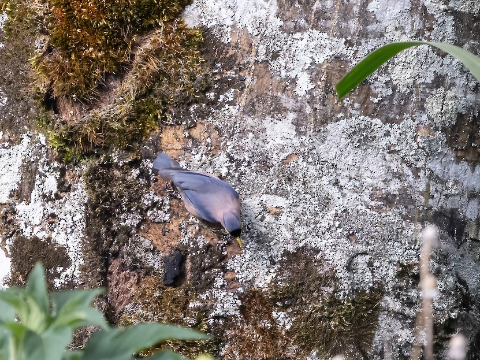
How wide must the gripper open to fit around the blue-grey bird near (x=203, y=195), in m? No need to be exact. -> Approximately 0.05 metres.
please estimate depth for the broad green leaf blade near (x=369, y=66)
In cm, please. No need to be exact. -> Approximately 71 centimetres.
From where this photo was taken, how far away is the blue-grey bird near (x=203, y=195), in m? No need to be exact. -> Approximately 0.86 metres.
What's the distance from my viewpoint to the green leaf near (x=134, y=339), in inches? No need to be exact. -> Approximately 20 inches.
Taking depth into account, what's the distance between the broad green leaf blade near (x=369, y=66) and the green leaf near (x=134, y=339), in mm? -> Approximately 368 millimetres.
